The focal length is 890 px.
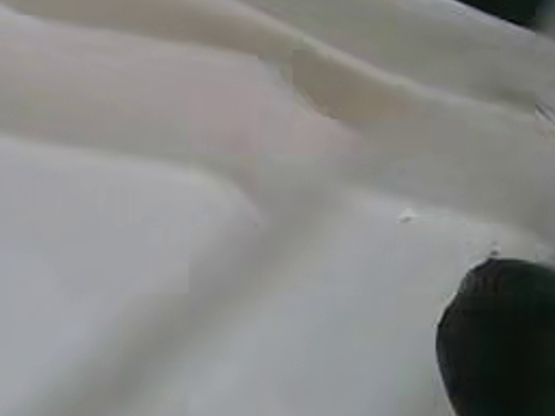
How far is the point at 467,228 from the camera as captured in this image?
8.60 inches

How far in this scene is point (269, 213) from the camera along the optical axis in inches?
8.15

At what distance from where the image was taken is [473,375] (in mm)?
98

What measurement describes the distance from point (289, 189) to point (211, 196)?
20 mm

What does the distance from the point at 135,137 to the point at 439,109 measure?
0.078 metres

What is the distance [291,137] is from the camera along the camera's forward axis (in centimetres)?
22.8

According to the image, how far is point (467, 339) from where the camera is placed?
0.100 m

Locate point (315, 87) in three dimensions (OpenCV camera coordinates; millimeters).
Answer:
(9, -32, 242)

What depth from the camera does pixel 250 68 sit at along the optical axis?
0.242 metres

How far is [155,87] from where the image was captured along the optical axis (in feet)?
0.739

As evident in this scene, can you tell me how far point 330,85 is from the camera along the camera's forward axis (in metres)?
0.241

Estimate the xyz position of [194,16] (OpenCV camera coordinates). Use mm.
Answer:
(-24, -55, 254)

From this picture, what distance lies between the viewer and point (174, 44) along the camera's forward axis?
241mm

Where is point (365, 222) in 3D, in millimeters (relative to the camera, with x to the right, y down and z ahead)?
(20, 4, 213)

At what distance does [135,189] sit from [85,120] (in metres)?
0.026
